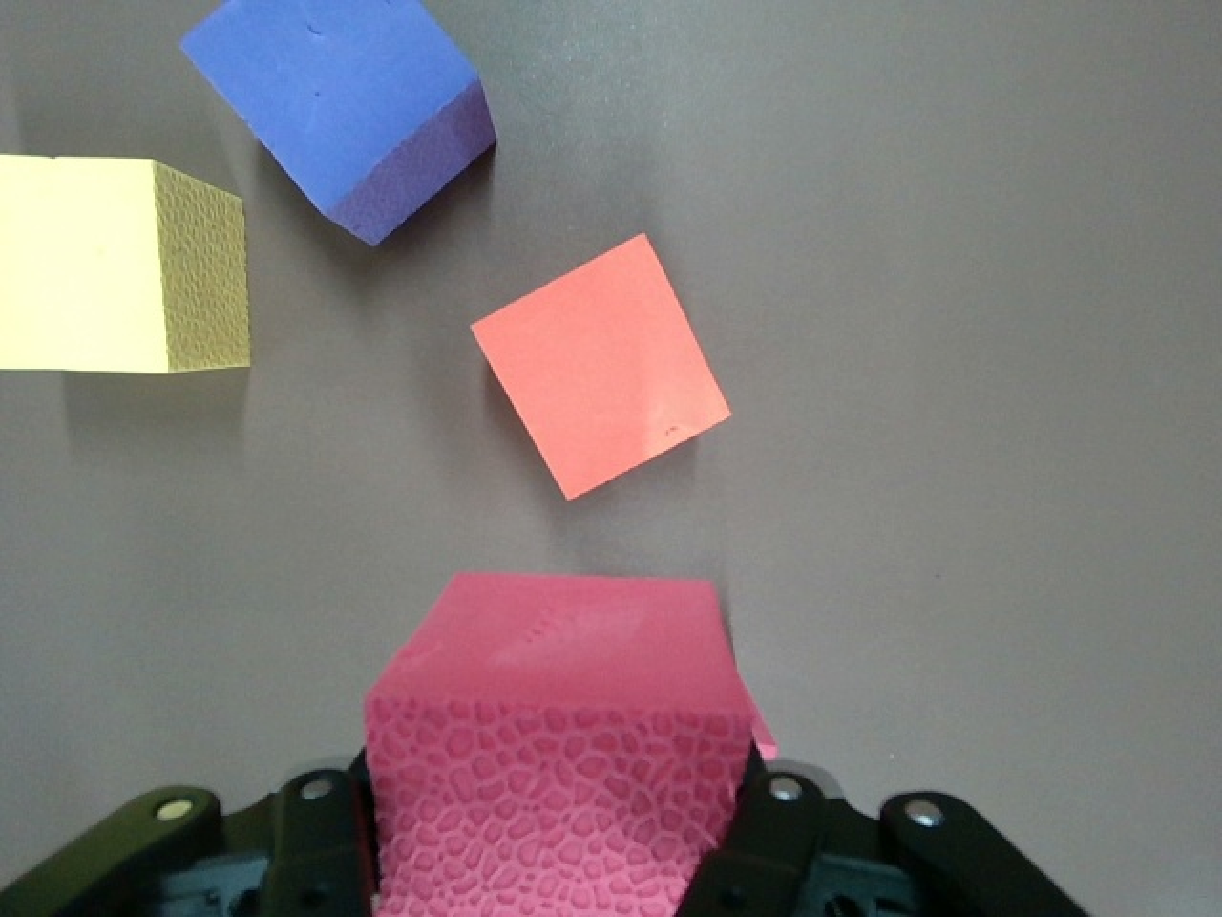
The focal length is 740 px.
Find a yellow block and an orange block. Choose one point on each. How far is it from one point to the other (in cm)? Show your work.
Yellow block: pixel (121, 249), depth ≈ 21.1 cm
Orange block: pixel (596, 358), depth ≈ 22.6 cm
Offset in the image plane ≈ 14.0 cm
Depth offset = 22.6 - 21.1 = 1.5 cm
Total distance = sqrt(offset in the image plane^2 + depth offset^2) = sqrt(14.0^2 + 1.5^2) = 14.1 cm
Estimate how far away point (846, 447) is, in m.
0.298
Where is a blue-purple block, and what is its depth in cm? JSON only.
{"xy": [358, 94], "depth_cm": 21.0}
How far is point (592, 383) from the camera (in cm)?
22.7
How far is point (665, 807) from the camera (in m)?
0.113
